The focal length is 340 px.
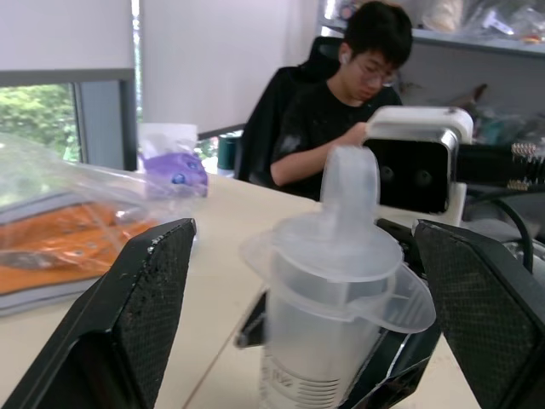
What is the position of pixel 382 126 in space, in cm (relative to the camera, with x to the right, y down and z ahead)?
(5.3, -3.9, 15.8)

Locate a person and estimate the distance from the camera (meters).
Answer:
(366, 86), 0.976 meters

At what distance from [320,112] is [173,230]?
3.278 ft

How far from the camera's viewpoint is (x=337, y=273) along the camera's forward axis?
0.344 ft

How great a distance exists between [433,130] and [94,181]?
15.12 inches

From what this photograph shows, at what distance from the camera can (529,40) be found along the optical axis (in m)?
1.132

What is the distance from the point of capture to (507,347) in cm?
6.2

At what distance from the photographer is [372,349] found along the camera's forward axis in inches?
4.78

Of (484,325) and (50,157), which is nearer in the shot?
(484,325)

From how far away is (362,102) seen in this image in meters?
1.042

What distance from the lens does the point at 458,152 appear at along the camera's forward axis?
143 millimetres

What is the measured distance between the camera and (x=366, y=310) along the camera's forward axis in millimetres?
111

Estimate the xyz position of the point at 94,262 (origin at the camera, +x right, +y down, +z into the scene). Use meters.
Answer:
(-0.200, 0.062, 0.376)

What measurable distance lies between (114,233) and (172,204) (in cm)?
9.1

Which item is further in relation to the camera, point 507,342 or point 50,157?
point 50,157

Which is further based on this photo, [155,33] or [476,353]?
[155,33]

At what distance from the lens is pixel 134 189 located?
0.439 m
